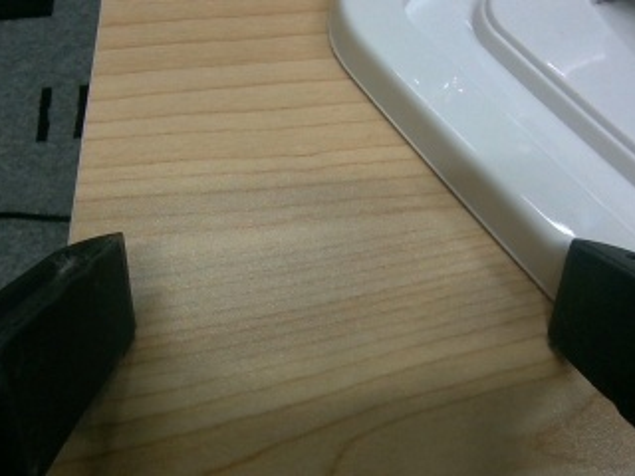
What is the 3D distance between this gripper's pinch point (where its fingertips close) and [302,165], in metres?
0.029

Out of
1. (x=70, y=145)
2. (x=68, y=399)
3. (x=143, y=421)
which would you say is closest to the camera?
(x=68, y=399)

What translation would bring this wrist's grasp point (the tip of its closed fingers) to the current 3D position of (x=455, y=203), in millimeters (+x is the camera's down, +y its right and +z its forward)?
(-17, 31, 0)

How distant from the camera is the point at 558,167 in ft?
0.344

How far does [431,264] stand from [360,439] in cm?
4.4

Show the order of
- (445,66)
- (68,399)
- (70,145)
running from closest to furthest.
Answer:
(68,399), (445,66), (70,145)

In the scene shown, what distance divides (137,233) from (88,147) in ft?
0.104

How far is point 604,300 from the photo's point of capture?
2.90 inches

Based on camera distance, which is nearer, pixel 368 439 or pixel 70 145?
pixel 368 439

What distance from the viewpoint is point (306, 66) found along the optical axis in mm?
132

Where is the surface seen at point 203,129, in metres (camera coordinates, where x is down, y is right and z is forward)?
(-0.031, -0.032, 0.121)

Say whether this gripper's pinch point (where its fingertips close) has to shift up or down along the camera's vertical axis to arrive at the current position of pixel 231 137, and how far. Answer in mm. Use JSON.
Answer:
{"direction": "up", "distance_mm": 36}

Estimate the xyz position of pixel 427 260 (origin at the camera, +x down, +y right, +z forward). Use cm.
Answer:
(0.6, 2.7, 10.7)

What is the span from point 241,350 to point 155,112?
7.4 cm

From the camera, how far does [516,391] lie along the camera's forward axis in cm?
9.5

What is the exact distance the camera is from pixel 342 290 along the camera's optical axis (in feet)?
0.339

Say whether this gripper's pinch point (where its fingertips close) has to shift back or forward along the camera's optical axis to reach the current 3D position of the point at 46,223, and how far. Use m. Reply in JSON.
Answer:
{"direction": "forward", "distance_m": 0.610}

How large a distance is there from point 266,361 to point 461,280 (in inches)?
1.97

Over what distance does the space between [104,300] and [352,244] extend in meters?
0.058

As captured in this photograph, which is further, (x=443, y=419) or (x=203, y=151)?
(x=203, y=151)

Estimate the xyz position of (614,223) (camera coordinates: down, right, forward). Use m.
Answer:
(-0.003, 0.067, 0.099)

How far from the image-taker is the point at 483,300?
4.07 inches

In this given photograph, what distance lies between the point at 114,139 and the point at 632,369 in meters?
0.127

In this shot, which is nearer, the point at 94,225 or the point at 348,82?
the point at 94,225

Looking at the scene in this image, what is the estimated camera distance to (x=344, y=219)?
0.111m

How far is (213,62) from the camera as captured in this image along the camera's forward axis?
0.132 meters

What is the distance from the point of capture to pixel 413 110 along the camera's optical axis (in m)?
0.114
